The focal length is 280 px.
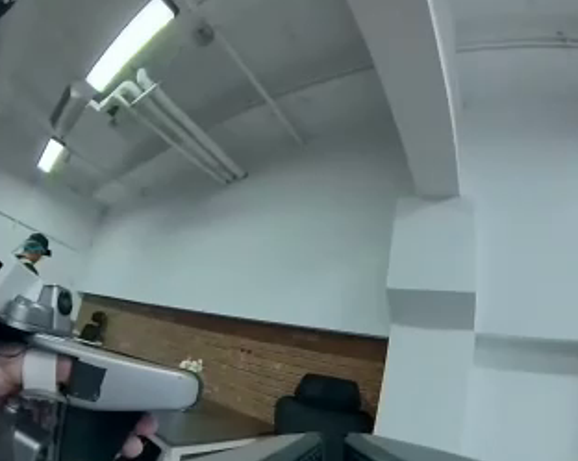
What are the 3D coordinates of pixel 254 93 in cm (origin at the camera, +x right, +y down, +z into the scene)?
(-29.8, -114.9, 234.9)

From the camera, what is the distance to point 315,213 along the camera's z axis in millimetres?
2006

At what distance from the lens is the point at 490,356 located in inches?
41.05

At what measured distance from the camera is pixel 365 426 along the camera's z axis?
111.6 cm

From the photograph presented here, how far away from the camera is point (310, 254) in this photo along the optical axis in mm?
1837

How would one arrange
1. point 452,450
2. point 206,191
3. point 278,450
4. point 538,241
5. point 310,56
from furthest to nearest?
point 206,191 → point 310,56 → point 538,241 → point 452,450 → point 278,450

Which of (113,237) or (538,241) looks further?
(113,237)

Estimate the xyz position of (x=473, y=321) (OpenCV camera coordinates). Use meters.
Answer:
(0.806, 0.368, 1.015)

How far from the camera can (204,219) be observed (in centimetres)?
280.5

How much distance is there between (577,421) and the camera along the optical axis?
0.650 meters

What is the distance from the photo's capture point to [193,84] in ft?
7.860

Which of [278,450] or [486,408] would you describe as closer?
[278,450]

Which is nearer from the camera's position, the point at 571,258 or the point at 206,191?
the point at 571,258

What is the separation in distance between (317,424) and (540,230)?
1513 millimetres

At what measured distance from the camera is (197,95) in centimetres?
249.2

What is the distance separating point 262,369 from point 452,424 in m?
1.264

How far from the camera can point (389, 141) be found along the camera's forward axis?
2.001 m

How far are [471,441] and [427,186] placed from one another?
1276 millimetres

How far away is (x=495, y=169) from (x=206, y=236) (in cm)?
234.9

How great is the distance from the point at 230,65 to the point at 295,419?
250.1cm

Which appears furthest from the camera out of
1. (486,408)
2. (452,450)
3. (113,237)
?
(113,237)

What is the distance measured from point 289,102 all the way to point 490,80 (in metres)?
1.499

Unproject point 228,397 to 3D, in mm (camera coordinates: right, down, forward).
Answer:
(-470, 1171, 1776)
